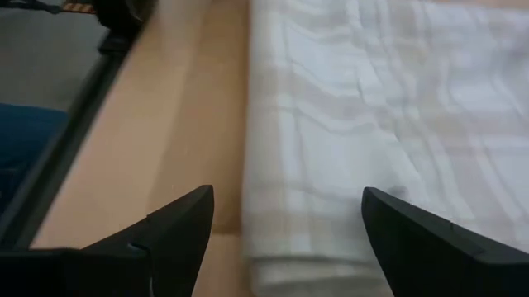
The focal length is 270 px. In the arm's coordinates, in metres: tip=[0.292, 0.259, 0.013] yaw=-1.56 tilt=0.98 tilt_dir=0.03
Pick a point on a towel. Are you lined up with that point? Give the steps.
Towel: pixel (371, 124)
Going straight down, the gripper lands at: (290, 194)
Offset right in the picture ≈ 0.051 m
Offset up in the picture ≈ 0.052 m
Picture right, in the arm's axes = (cos(yaw), sin(yaw)) = (cos(-1.56), sin(-1.56)) = (0.011, -1.000)
Picture up, in the arm's axes = (-sin(yaw), cos(yaw)) = (1.000, 0.011)
Move = offset right × picture right + offset up × picture up = 0.051 × (0.011, -1.000) + 0.052 × (1.000, 0.011) = (0.053, -0.050) m
New position = tip + move = (0.292, 0.259) + (0.053, -0.050) = (0.345, 0.209) m
Distance to move = √(0.053² + (-0.050)²) = 0.073 m
Lined up (within 0.02 m)? 0.073 ≥ 0.02, so no
